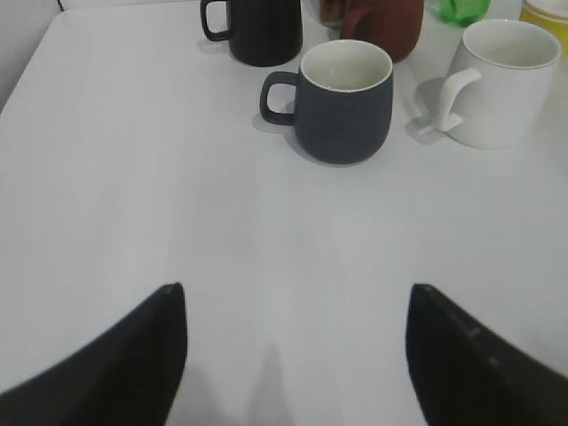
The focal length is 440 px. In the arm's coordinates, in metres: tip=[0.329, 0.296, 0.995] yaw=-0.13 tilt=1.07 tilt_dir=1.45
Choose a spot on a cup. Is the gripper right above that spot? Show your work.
Cup: pixel (340, 120)
Where the gripper would land: below the picture
Offset right in the picture ~ 0.039 m
Offset up in the picture ~ 0.230 m
Picture right, in the arm's axes = (cos(yaw), sin(yaw)) = (cos(-0.13), sin(-0.13)) = (0.992, -0.130)
Picture up, in the arm's axes = (-sin(yaw), cos(yaw)) = (0.130, 0.992)
Move = offset right * picture right + offset up * picture up = 0.039 * (0.992, -0.130) + 0.230 * (0.130, 0.992) = (0.069, 0.223) m
Goal = tip + move = (0.329, 0.296) + (0.069, 0.223) = (0.398, 0.519) m
Length of the move = sqrt(0.069**2 + 0.223**2) = 0.233 m
Lined up (within 0.02 m)? 0.233 >= 0.02, so no
